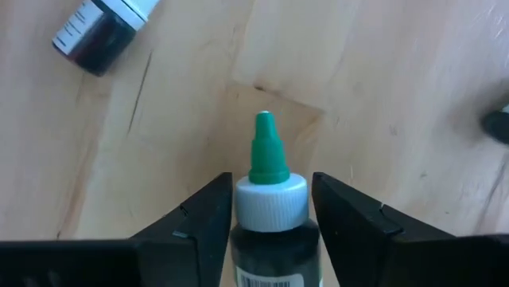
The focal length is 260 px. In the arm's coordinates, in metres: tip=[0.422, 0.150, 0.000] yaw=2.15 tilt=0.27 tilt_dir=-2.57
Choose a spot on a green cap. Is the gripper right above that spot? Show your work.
Green cap: at (269, 172)
Where the gripper would land: (278, 187)
Offset right in the image ≈ -0.006 m
Offset up in the image ≈ 0.010 m
Image right, in the arm's axes = (cos(yaw), sin(yaw)) = (cos(2.15), sin(2.15)) = (-0.547, 0.837)
Image up, in the arm's axes = (-sin(yaw), cos(yaw)) = (-0.837, -0.547)
Move = offset right · image right + offset up · image up = -0.006 · (-0.547, 0.837) + 0.010 · (-0.837, -0.547) = (-0.005, -0.010) m
Goal = tip + move = (0.422, 0.150) + (-0.005, -0.010) = (0.417, 0.140) m
Distance to move = √((-0.005)² + (-0.010)²) = 0.011 m
Lined up (within 0.02 m)? 0.011 < 0.02, so yes
